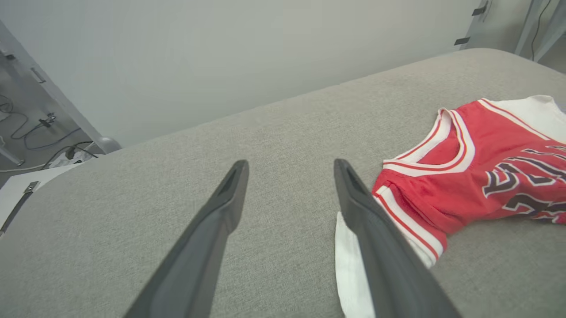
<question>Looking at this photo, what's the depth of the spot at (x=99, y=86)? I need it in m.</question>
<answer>0.481</answer>
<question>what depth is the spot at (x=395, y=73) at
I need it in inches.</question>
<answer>18.0</answer>
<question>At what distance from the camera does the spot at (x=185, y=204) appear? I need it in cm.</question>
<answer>26.3</answer>
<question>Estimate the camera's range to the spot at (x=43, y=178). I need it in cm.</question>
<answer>60.5</answer>
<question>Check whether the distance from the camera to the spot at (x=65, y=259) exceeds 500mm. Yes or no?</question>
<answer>no</answer>
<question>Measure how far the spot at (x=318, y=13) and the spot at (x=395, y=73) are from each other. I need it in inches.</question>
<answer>9.3</answer>
